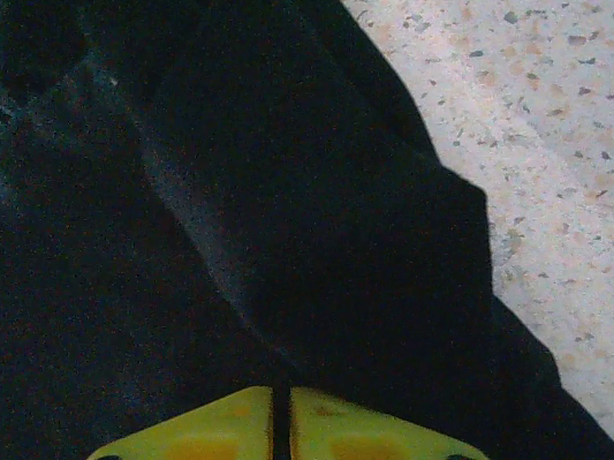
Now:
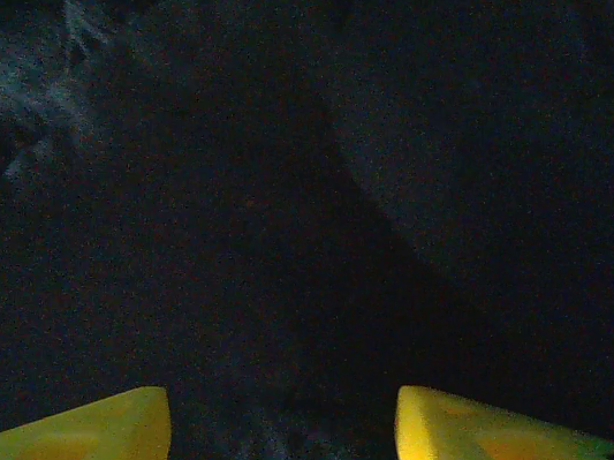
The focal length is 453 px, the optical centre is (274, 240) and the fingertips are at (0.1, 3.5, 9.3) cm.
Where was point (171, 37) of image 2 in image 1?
[61, 114]
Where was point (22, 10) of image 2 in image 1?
out of view
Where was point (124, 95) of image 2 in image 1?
[30, 161]
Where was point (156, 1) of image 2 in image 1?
[48, 88]
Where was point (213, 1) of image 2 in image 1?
[92, 88]
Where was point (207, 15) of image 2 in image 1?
[89, 98]
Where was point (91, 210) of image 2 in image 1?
[14, 258]
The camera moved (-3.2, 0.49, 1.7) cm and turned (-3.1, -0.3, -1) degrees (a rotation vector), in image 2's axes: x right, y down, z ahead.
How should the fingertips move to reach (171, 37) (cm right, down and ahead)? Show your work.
Same point in image 1: (61, 114)
Lens distortion: small
With the camera's turn undone = (61, 114) rotated by (3.1, 0.3, 1) degrees = (63, 84)
Shift in x = 63 − 171 = -108 px
Pixels from centre = 63 − 274 = -211 px
Depth = (focal length × move right − pixels from centre × move ahead) / shift = (453 × (-3.2) − (-211) × 1.7) / (-108) = (-1449.6 − (-358.7)) / (-108) = -1090.9 / (-108) = 10.1 cm
Right of the camera = (x − centre x) × depth / focal length = (171 − 274) × 10.1 / 453 = -2.3 cm
Down from the camera = (y − centre y) × depth / focal length = (37 − 240) × 10.1 / 453 = -4.5 cm
Offset = (right, down, depth) − fingertips = (-2.3, -4.5, 10.1) − (0.1, 3.5, 9.3) = (-2.4, -8.0, 0.8) cm
Would the fingertips close on that exact spot? no
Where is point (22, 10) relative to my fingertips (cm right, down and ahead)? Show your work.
Same point in image 1: out of view, so can't triangulate
Depth ≈ 12.1 cm
Right of the camera = (x − centre x) × depth / focal length = (22 − 274) × 12.1 / 453 = -6.7 cm
Down from the camera = (y − centre y) × depth / focal length = (10 − 240) × 12.1 / 453 = -6.1 cm
Offset = (right, down, depth) − fingertips = (-6.7, -6.1, 12.1) − (0.1, 3.5, 9.3) = (-6.8, -9.6, 2.8) cm
Would the fingertips close on that exact spot? no
